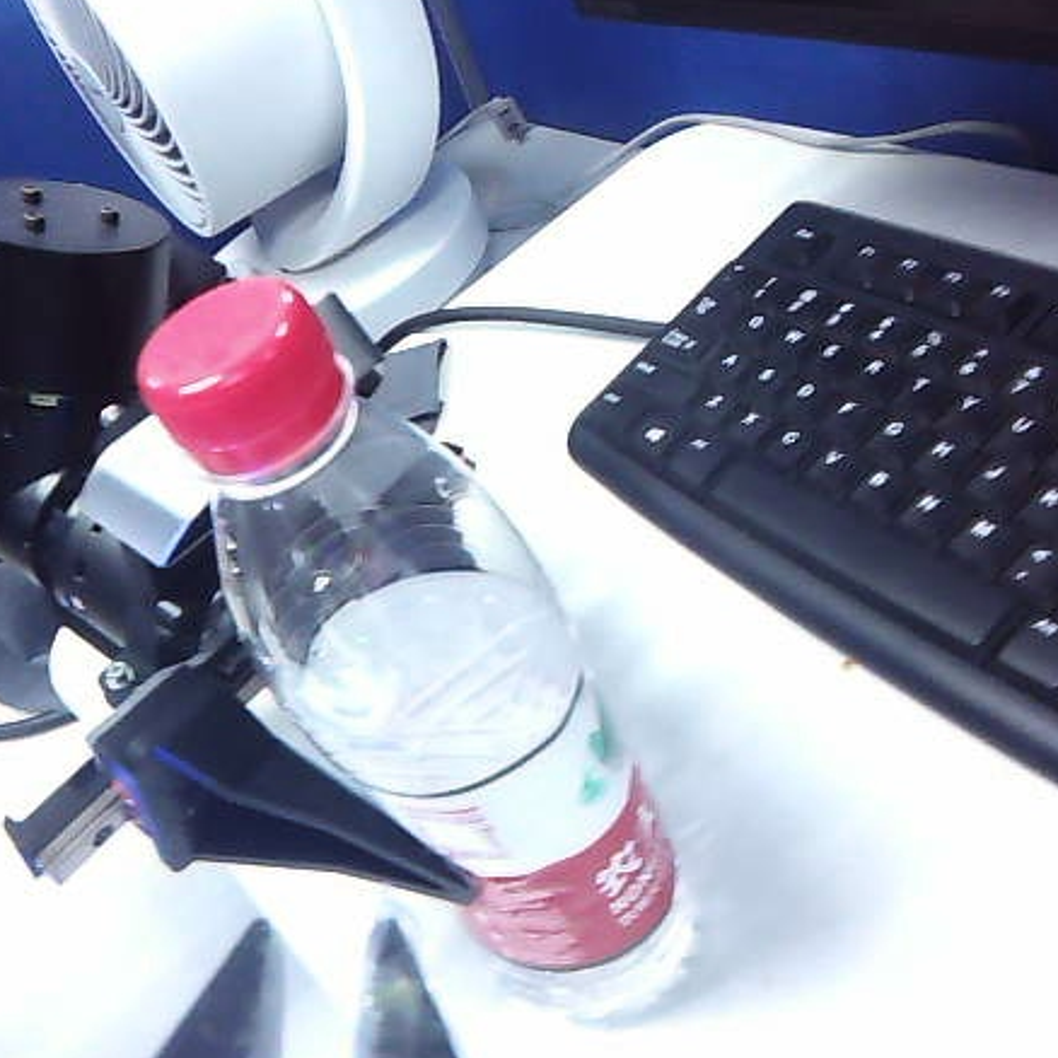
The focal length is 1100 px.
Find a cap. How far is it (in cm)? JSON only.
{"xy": [242, 375], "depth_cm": 16.6}
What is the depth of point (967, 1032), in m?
0.27
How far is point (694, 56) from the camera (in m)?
0.64
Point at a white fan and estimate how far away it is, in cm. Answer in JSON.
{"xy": [257, 64], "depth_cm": 55.1}
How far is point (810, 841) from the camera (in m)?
0.32
